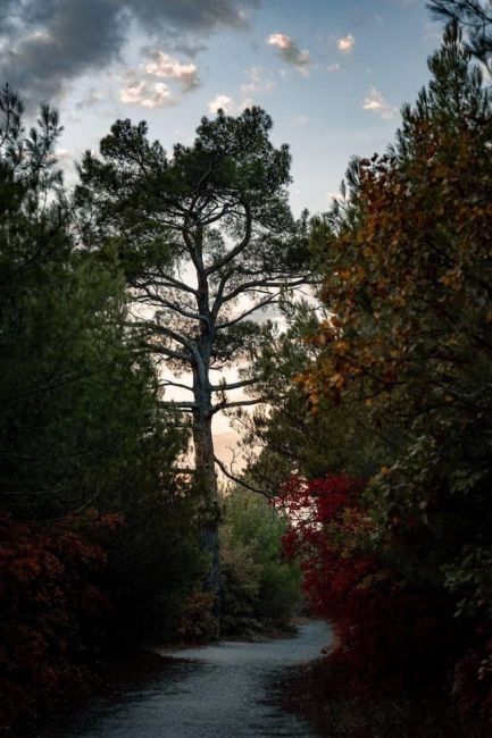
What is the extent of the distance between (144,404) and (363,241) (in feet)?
16.6

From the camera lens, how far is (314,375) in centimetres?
731

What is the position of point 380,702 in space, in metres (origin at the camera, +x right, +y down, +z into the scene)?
(1.63, 4.05, 10.21)

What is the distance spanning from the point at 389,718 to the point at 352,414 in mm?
4566

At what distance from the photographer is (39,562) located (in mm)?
10492

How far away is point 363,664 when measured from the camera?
36.6 ft

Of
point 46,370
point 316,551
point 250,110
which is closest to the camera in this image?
point 46,370

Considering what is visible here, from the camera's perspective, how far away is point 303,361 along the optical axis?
15.5m

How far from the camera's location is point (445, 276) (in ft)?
21.7

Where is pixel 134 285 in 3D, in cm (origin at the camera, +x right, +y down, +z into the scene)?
(-329, -247, 2484)

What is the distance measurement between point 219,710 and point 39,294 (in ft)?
21.2

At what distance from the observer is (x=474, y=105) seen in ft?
30.6

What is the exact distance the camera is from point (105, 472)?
12.0 m

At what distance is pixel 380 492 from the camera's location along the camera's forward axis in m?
7.48

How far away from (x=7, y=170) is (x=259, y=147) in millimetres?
16923

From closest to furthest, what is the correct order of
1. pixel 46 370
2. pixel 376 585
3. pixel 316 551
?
pixel 46 370
pixel 376 585
pixel 316 551

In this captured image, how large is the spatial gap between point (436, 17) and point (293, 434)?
482 inches

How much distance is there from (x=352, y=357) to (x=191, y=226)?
18.5 m

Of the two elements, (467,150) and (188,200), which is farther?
(188,200)

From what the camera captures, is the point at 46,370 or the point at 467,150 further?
the point at 46,370

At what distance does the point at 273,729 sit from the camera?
32.9ft

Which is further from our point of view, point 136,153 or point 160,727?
point 136,153

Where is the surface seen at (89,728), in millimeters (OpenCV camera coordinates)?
(-1828, 4193, 9805)
